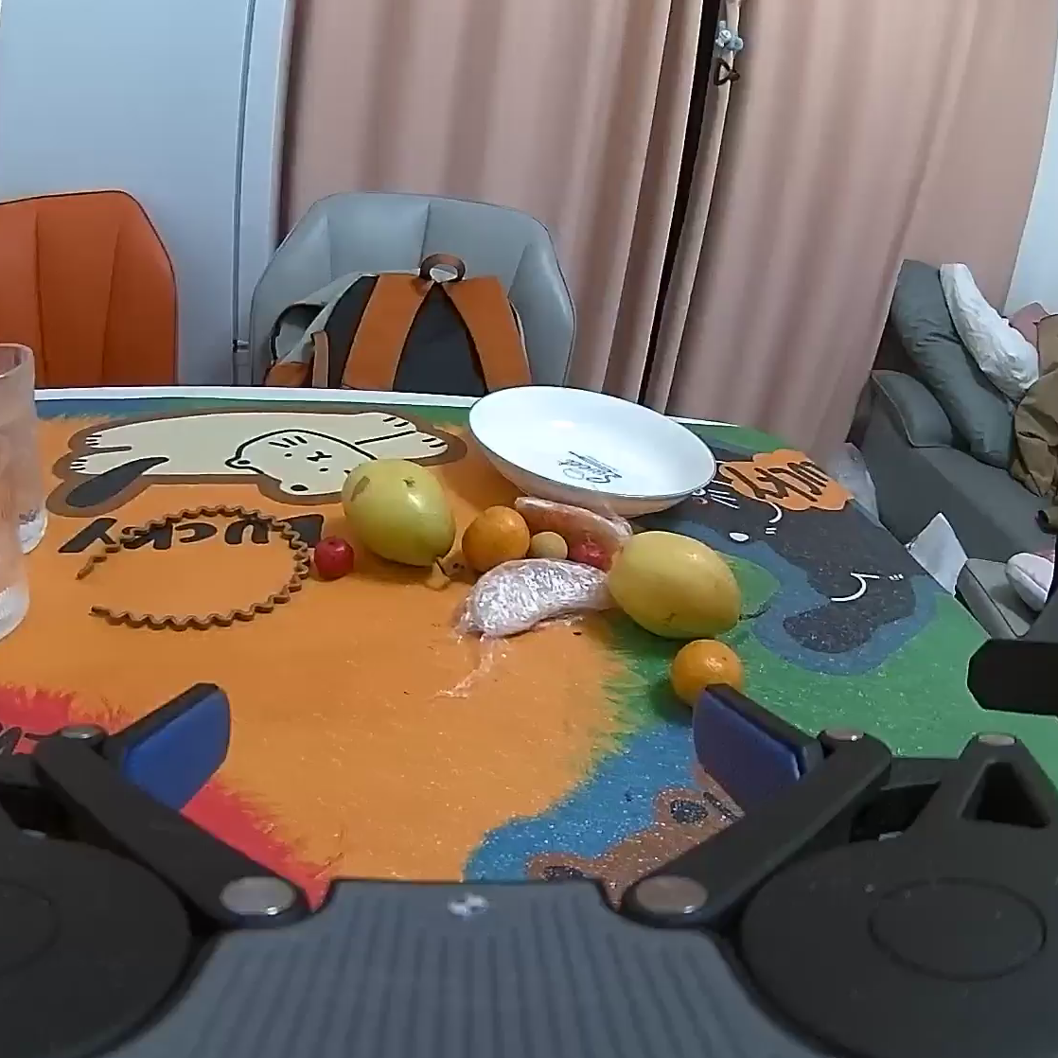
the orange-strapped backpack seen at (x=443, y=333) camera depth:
91.4 cm
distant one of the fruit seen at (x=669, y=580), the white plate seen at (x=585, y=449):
The white plate
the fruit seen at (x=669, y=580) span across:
5.8 cm
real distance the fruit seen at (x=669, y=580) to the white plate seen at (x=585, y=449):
24.7 cm
